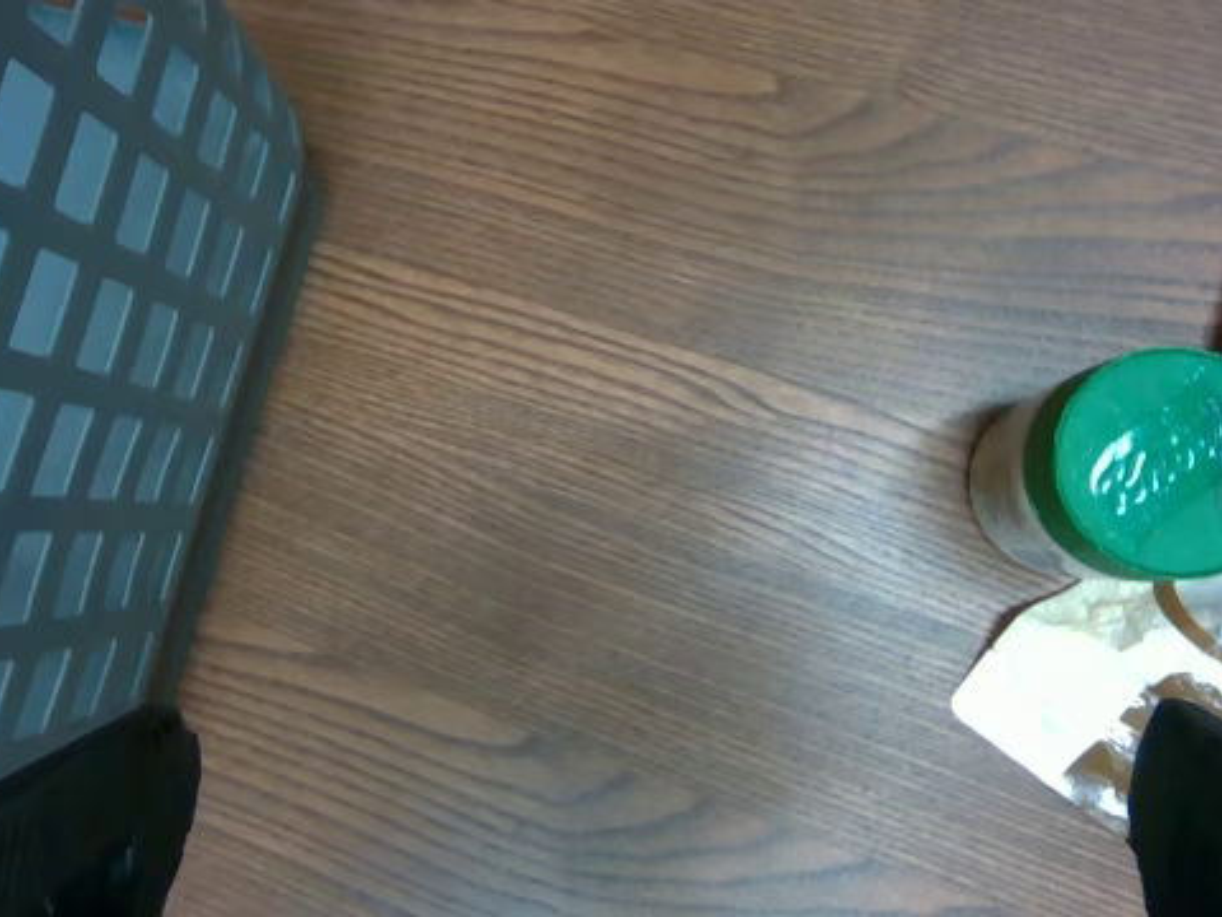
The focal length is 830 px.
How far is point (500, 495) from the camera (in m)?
0.333
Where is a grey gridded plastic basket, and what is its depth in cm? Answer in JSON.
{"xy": [64, 199], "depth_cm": 20.2}
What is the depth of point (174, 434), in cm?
27.3
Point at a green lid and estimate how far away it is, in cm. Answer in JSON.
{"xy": [1162, 454], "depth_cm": 22.7}
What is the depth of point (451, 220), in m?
0.349
